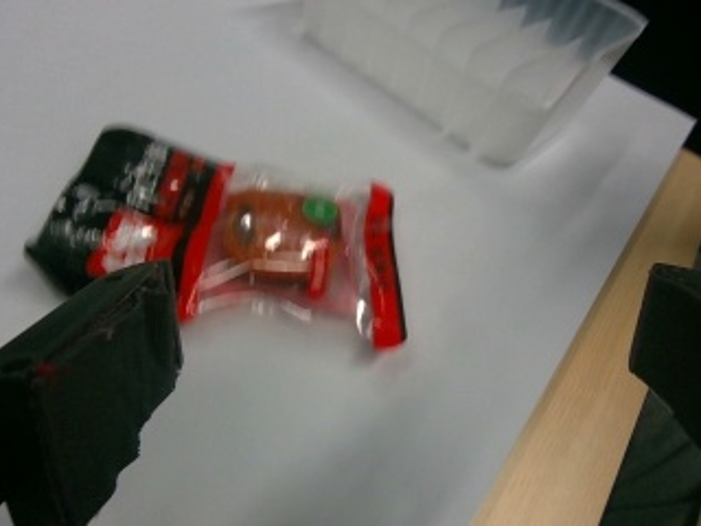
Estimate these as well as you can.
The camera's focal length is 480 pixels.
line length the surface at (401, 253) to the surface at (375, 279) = 48 millimeters
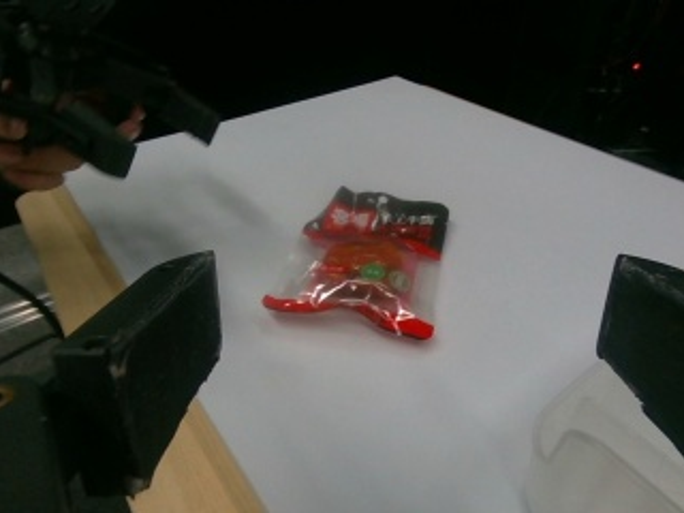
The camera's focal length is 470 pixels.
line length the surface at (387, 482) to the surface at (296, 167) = 351 millimeters
